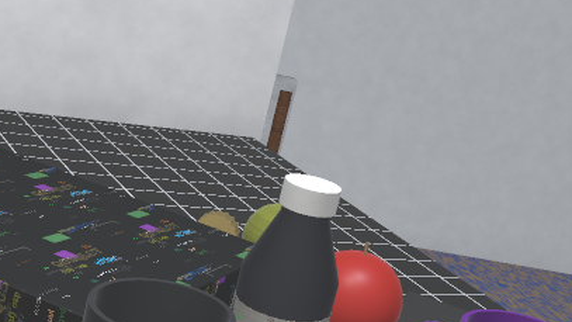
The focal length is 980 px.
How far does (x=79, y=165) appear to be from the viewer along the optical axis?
1.020m

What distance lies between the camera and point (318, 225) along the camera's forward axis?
50.2cm

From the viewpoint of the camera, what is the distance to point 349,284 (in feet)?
2.281

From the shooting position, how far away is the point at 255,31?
1.275 metres

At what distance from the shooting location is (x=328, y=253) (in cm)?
50.6

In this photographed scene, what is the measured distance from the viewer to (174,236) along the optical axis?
0.714 metres

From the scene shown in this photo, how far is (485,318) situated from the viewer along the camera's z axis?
0.573 meters
